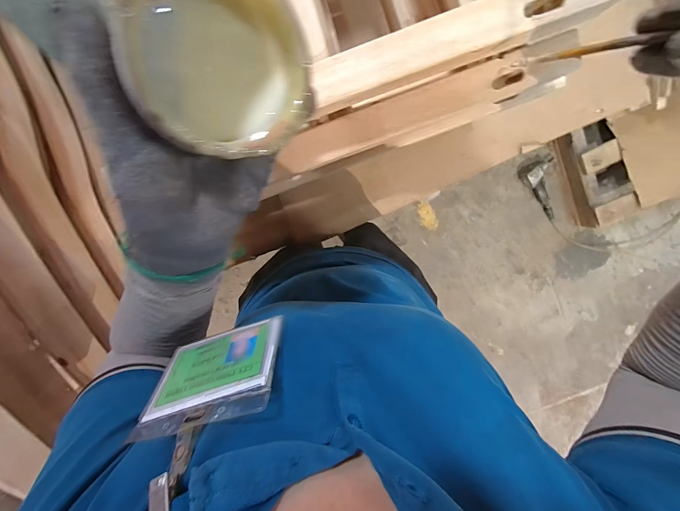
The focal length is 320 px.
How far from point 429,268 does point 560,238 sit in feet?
1.90

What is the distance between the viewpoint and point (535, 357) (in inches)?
56.56

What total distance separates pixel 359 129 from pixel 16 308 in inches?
19.50

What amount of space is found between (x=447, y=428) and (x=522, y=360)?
148.5 cm

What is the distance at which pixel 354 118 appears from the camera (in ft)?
0.91

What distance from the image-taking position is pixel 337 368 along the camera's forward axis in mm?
233

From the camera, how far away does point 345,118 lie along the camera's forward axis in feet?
0.91

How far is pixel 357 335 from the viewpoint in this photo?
255 millimetres

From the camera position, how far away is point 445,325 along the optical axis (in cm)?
27.3

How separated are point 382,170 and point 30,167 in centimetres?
56.2

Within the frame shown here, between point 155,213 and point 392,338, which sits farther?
point 392,338

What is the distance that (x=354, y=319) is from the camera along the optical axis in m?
0.27

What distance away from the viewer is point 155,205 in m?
0.17

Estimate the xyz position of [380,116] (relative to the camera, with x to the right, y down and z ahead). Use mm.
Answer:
(36, -121, 278)

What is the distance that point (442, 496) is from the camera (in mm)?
165

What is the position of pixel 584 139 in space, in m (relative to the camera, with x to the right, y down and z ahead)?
(0.948, -0.448, 1.240)

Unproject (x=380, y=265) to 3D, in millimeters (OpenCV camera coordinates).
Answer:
(56, 14, 444)

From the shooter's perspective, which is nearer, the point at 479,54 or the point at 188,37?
the point at 188,37

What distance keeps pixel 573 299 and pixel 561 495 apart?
5.119ft

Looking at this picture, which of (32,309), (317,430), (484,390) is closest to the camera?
(317,430)

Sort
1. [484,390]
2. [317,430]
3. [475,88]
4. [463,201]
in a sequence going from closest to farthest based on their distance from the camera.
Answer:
[317,430] < [484,390] < [475,88] < [463,201]

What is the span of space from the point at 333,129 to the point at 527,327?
4.910 feet

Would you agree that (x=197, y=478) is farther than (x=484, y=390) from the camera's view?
No
